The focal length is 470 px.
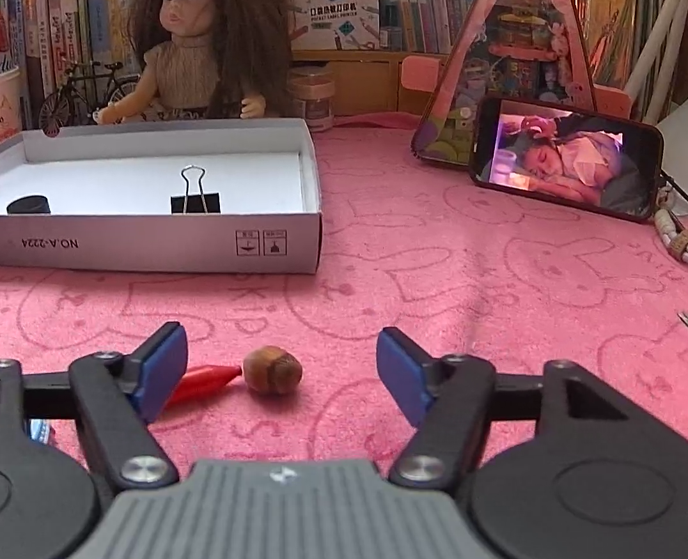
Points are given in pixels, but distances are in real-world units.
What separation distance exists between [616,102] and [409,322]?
0.33 m

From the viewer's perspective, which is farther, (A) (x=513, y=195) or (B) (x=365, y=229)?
(A) (x=513, y=195)

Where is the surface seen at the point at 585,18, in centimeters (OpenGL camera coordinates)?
(35.2, 34.5, -53.3)

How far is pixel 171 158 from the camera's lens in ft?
1.39

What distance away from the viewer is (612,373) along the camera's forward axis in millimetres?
195

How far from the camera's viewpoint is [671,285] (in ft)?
0.86

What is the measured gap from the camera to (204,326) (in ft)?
0.71

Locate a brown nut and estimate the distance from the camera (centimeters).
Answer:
[272, 370], 17.6 centimeters

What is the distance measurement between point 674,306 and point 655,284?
2.5cm

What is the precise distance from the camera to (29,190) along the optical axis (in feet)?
1.13

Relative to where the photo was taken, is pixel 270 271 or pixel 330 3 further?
pixel 330 3

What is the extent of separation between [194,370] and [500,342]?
0.450 feet

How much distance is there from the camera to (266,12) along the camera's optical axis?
1.410 feet

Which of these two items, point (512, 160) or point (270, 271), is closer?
point (270, 271)

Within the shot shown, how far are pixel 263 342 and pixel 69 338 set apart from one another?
0.09 metres

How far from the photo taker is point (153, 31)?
1.491 feet

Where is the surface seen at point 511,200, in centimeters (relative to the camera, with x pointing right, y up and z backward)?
(14.0, 6.2, -37.6)

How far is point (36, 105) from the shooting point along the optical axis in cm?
52.2
